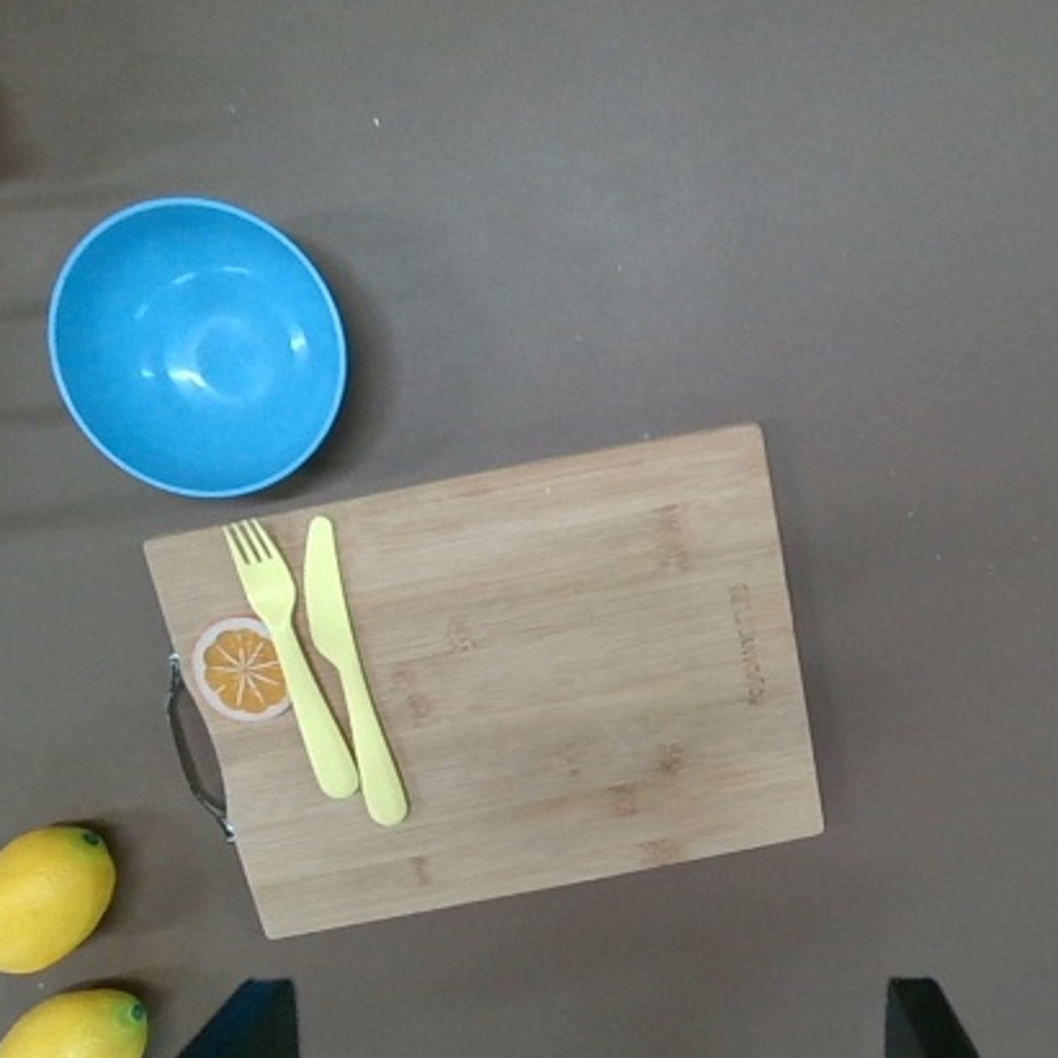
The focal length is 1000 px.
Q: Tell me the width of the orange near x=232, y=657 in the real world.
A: Something like 0.047 metres.
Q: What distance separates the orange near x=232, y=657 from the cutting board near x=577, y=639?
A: It's about 0.184 metres.
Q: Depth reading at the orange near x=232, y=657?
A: I'd say 0.530 metres.
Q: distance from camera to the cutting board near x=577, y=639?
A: About 0.541 metres from the camera.
